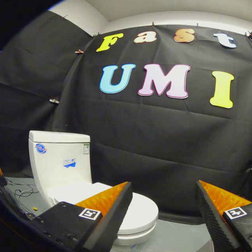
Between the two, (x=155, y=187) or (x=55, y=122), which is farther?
(x=55, y=122)

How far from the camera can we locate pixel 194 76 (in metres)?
0.72

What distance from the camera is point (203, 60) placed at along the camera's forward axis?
0.71 m

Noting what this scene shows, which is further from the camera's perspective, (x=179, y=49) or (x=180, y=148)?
(x=179, y=49)

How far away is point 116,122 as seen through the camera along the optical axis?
0.94 metres

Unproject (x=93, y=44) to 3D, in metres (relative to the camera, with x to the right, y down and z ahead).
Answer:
(-0.559, -1.230, 1.374)

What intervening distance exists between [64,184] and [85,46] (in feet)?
5.76

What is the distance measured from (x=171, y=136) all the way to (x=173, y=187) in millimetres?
374

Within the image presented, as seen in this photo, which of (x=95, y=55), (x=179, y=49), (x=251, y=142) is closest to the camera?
(x=251, y=142)

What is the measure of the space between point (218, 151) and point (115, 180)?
0.74m

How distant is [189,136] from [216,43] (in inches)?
37.05

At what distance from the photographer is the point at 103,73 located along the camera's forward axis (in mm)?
1119

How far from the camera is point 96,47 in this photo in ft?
4.30

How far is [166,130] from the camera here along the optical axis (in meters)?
0.76

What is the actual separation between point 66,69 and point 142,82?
100.3 cm

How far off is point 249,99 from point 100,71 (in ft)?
4.17

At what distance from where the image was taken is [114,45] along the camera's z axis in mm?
1177

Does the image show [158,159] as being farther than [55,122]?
No

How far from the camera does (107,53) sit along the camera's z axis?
1180 mm

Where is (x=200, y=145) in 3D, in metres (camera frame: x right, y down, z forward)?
(0.425, 0.132, 0.652)

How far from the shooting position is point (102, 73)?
3.701 ft

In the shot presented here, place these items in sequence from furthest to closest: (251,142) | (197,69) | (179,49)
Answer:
(179,49), (197,69), (251,142)

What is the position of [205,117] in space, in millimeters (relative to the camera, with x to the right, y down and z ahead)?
(465, -62, 656)
